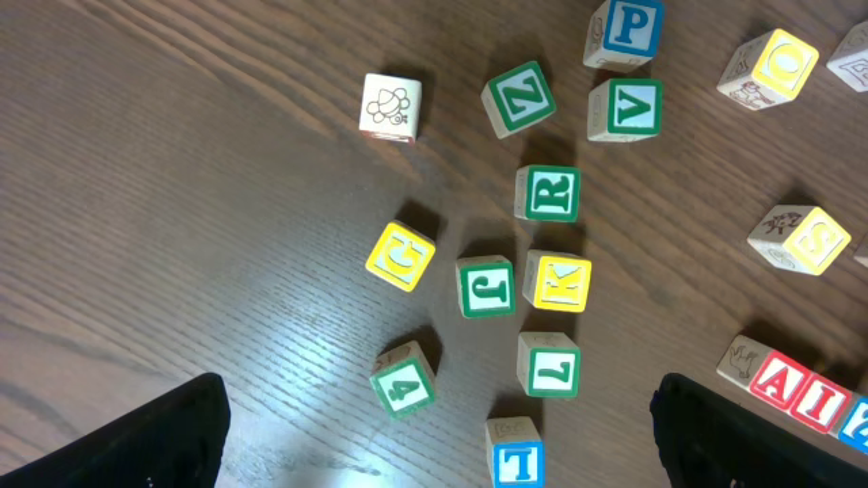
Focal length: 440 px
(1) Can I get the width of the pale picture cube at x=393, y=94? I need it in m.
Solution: 0.031 m.
